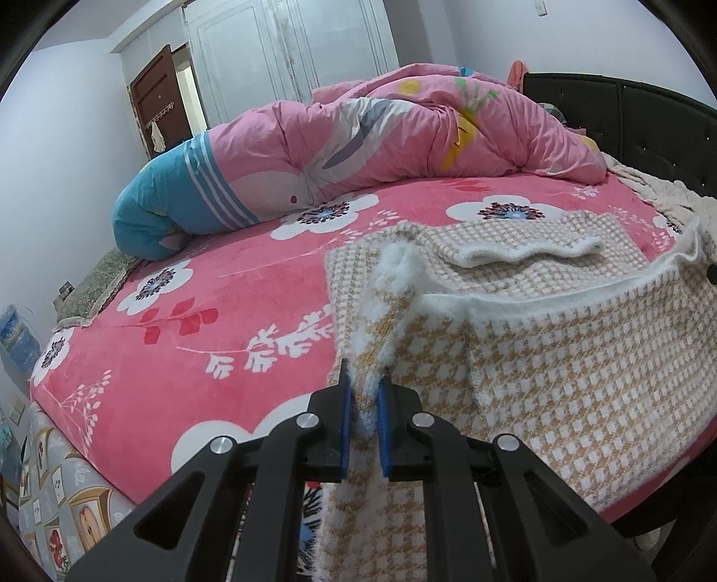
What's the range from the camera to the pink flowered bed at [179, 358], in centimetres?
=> 30.9 centimetres.
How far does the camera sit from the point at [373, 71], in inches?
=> 64.8 inches.
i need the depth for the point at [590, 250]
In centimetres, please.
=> 24.6 centimetres.
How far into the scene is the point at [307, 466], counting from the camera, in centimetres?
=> 6.4 centimetres.
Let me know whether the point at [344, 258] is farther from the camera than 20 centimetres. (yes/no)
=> Yes.
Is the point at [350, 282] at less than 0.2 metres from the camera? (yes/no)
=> No.
